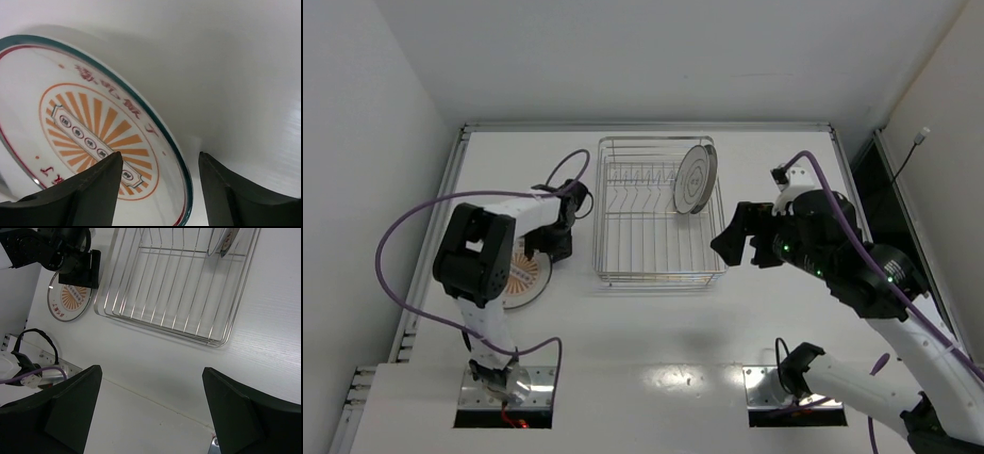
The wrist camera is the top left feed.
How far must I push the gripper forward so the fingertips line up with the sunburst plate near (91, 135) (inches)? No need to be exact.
1
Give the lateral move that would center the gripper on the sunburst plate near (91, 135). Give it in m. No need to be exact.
left 0.05
